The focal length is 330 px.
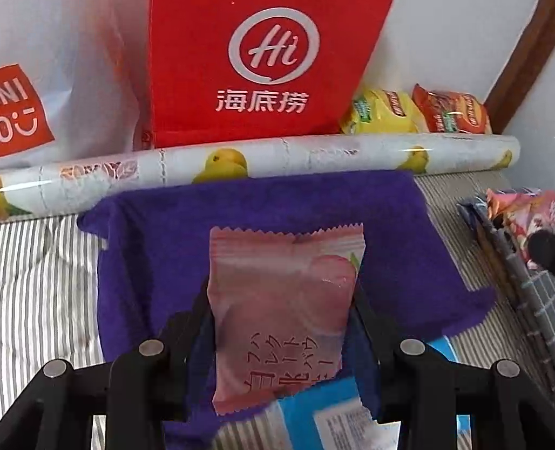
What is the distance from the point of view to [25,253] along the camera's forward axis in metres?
0.27

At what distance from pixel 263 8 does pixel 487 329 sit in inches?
16.52

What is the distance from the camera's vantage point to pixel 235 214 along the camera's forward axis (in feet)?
1.11

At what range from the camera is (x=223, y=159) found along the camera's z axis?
0.31m

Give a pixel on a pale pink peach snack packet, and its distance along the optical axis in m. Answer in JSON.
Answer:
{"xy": [284, 311], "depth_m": 0.100}

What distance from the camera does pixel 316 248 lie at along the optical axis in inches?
3.86

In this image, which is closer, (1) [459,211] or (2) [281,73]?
(2) [281,73]

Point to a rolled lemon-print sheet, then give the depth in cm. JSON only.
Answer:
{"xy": [232, 166], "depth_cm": 31.2}

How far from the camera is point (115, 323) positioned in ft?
0.73

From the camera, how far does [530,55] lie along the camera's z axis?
0.47 metres

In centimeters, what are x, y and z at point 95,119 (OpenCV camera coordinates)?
(-17.1, -9.6, 26.5)

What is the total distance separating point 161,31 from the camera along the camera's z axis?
8.95 inches

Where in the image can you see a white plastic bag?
(0,42)

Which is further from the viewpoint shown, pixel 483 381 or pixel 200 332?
pixel 200 332

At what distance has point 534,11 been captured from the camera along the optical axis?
413 millimetres

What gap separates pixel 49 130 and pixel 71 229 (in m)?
0.11

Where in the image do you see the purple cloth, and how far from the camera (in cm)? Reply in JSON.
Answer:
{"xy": [157, 252], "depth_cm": 29.7}

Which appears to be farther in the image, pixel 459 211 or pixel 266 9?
pixel 459 211

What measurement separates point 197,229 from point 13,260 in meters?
0.20

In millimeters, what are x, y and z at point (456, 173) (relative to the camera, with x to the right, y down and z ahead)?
(299, -81, 493)

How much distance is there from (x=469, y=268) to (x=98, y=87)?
0.47 metres

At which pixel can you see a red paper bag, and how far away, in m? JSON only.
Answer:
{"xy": [265, 31], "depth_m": 0.255}
